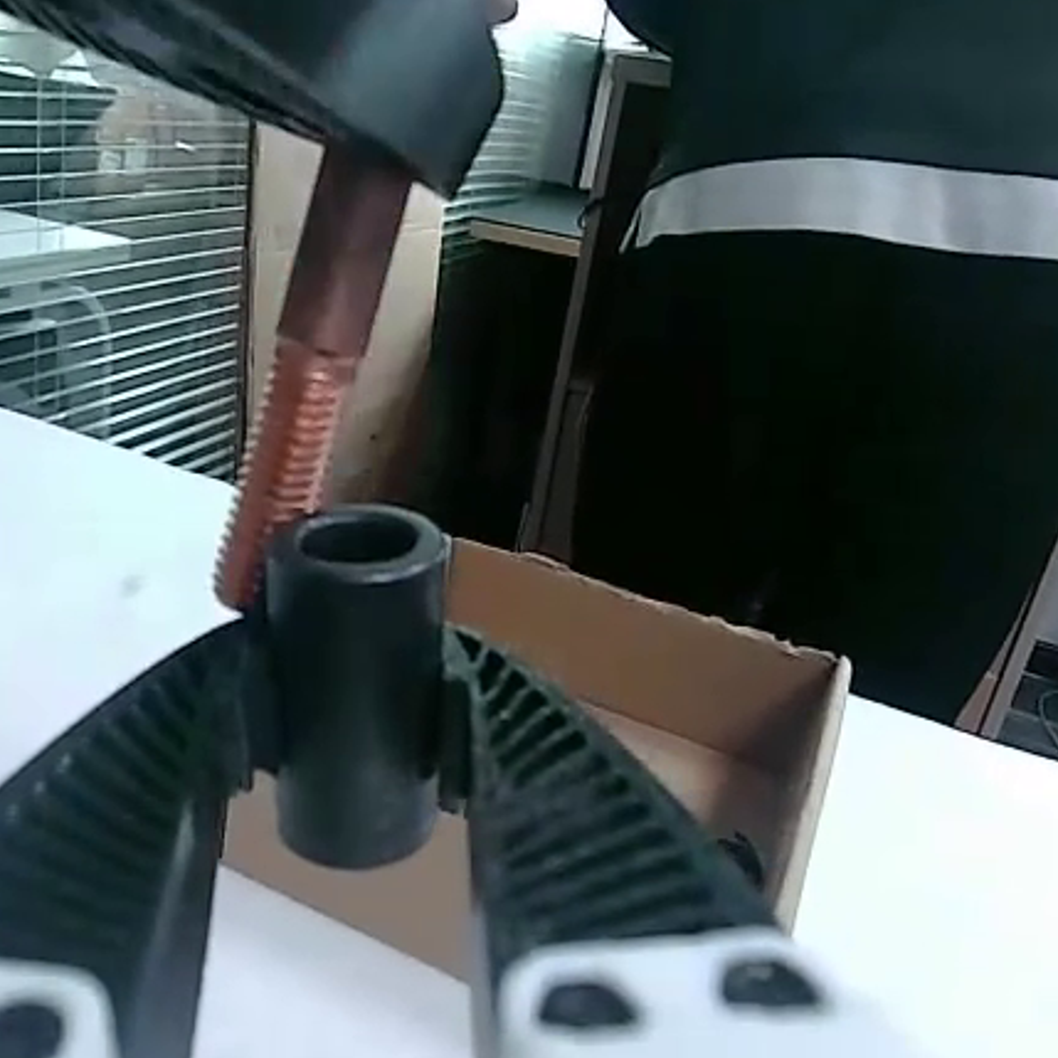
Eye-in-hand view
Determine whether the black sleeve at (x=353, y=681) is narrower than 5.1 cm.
yes
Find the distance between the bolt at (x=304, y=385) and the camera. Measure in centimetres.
13.0 cm
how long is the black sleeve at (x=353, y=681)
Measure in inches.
1.8 in
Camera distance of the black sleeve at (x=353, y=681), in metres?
0.131 m
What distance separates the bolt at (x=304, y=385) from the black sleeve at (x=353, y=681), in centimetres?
3.5 cm
